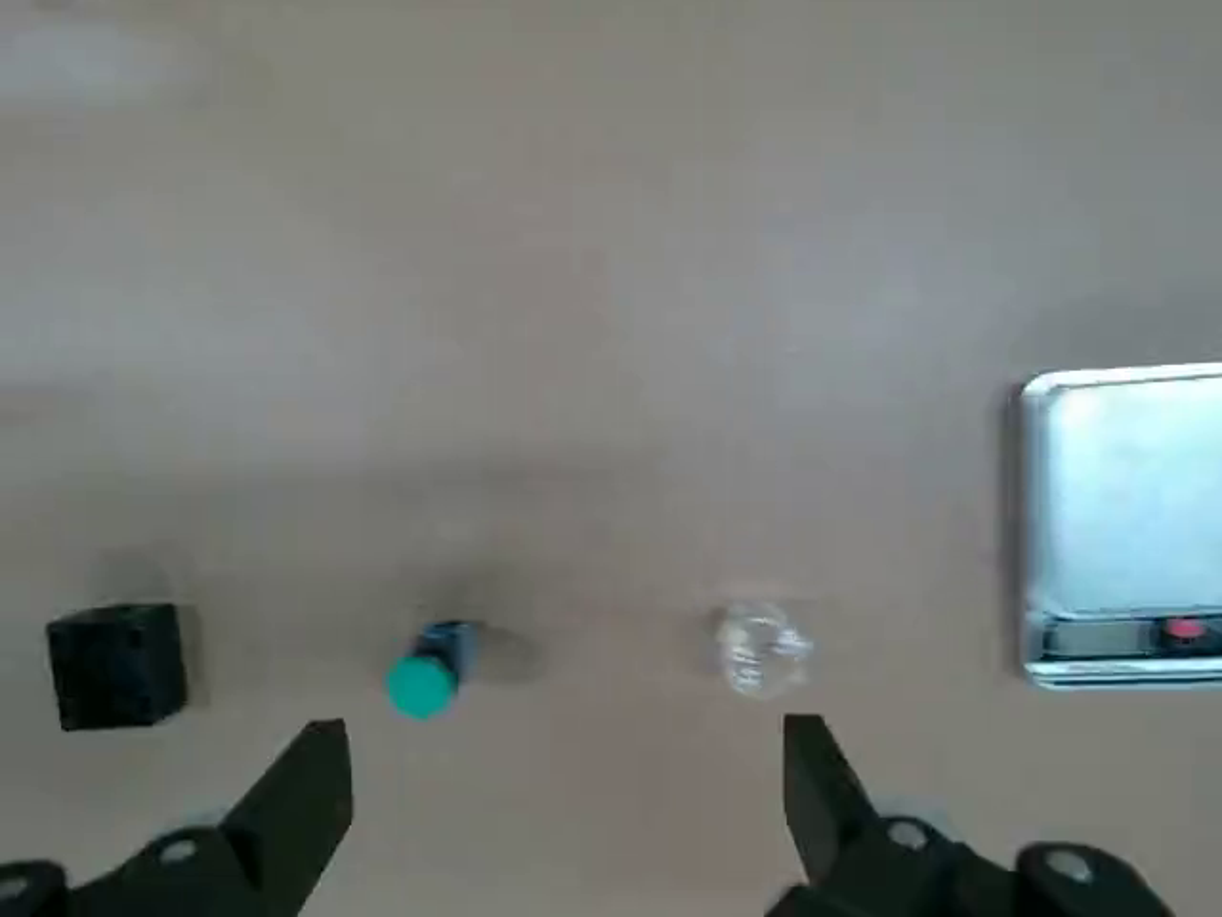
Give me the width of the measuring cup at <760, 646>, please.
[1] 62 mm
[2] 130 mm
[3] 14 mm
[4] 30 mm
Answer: 1
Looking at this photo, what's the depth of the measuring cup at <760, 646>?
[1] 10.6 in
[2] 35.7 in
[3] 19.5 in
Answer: 3
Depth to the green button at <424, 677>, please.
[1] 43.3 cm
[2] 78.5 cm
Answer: 1
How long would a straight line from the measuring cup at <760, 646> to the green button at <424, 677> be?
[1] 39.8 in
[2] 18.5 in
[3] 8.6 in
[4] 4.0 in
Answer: 3
